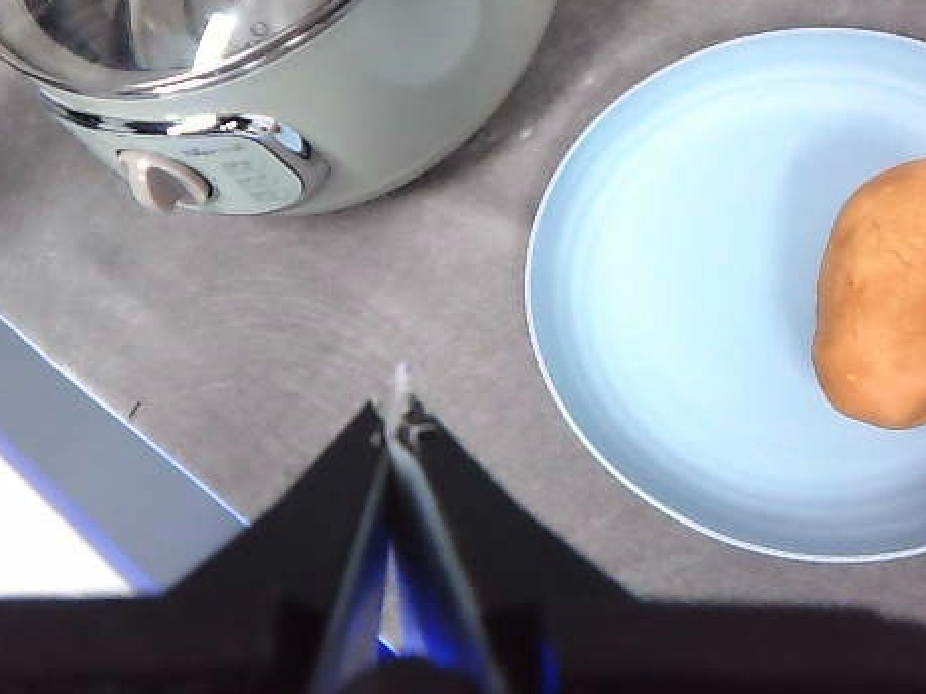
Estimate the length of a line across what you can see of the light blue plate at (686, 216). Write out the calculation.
Physical size ≈ 19.8 cm
Edge pixels: (775, 33), (775, 553)
Size in pixels = 553 - 33 = 520 px
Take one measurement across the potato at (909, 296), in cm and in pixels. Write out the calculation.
Physical size ≈ 8.6 cm
Edge pixels: (909, 164), (909, 426)
Size in pixels = 426 - 164 = 262 px
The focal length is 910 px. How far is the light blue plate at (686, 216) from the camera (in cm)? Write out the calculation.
Depth = focal length × physical size / size in pixels = 910 × 19.8 / 520 = 34.6 cm
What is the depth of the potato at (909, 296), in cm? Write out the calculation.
Depth = focal length × physical size / size in pixels = 910 × 8.6 / 262 = 29.9 cm
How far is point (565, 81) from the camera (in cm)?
41.9
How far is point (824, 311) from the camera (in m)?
0.307
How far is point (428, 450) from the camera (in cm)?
11.1
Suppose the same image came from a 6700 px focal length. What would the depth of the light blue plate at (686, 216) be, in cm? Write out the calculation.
Depth = focal length × physical size / size in pixels = 6700 × 19.8 / 520 = 255.1 cm
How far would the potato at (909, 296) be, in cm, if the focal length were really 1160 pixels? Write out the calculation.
Depth = focal length × physical size / size in pixels = 1160 × 8.6 / 262 = 38.1 cm
